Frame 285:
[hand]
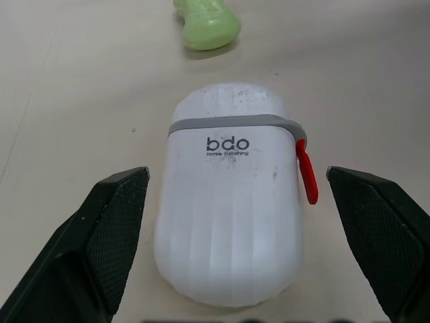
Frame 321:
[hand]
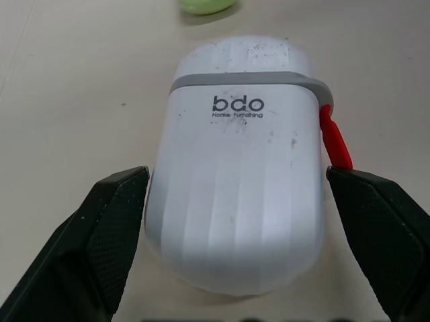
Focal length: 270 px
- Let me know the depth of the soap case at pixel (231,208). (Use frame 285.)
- 11.6 cm or so.
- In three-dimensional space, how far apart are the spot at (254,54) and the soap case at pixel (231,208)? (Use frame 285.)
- I get 17.8 cm.
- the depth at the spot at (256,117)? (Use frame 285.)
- About 14.0 cm from the camera.
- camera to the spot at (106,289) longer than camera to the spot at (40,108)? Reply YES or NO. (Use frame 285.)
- NO
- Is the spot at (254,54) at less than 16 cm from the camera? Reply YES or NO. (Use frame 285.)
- NO
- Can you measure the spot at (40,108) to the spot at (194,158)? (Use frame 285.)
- ~20.2 cm
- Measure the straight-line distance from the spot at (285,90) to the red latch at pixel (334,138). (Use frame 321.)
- approx 3.0 cm
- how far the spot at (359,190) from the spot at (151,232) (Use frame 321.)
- I'd say 6.8 cm.
